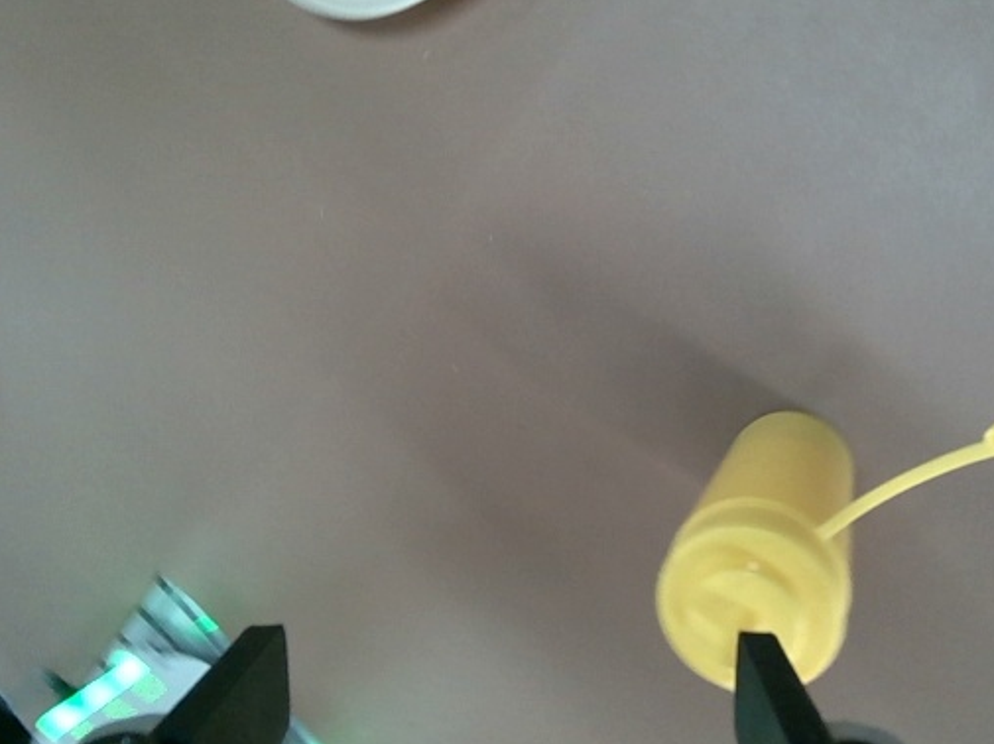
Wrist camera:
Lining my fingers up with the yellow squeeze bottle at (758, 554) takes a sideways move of 7.3 cm right.
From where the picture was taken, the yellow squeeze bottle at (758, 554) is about 24.7 cm away.
